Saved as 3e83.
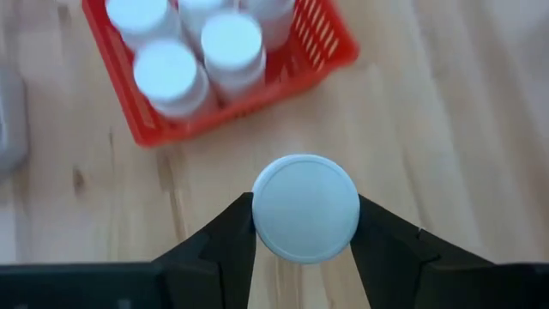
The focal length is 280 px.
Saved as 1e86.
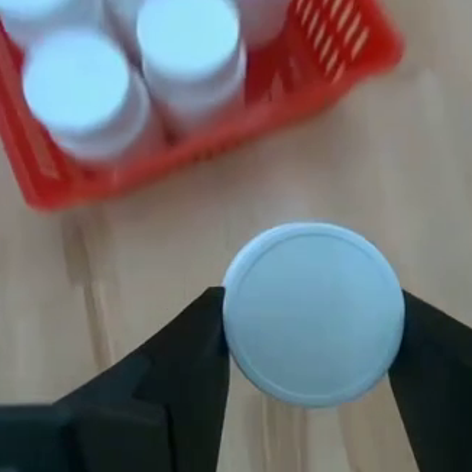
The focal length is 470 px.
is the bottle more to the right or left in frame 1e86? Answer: Left
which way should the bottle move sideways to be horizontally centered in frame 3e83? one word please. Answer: Right
